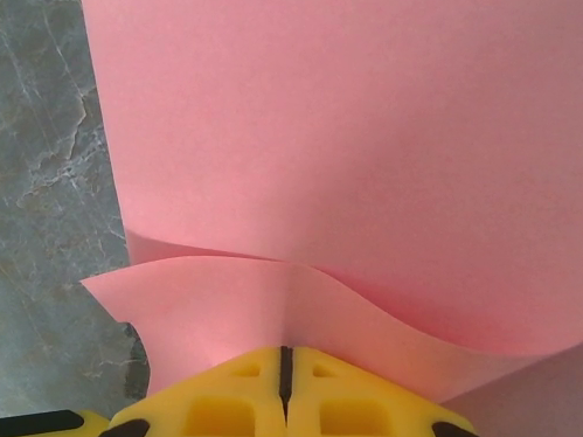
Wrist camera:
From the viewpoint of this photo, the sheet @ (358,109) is 69 mm away.
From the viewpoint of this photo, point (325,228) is 80 mm away.
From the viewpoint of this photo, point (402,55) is 63 mm away.
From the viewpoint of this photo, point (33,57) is 114 mm away.
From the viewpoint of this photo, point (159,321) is 112 mm away.
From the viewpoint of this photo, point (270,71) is 76 mm away.
